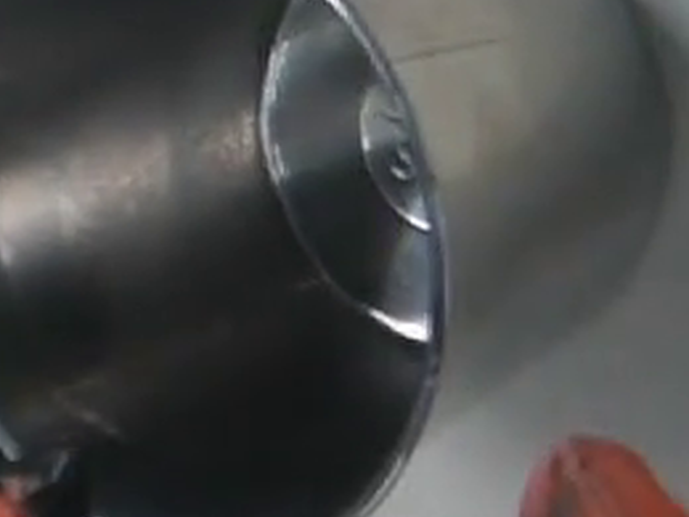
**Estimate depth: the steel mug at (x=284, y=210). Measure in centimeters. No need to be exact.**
~24cm.

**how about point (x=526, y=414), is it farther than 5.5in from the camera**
Yes.

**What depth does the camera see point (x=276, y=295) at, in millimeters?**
~233mm.

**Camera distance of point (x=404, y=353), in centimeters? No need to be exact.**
~23cm.

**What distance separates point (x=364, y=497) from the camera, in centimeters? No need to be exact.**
~15cm.

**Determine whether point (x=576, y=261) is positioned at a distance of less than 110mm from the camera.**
No.

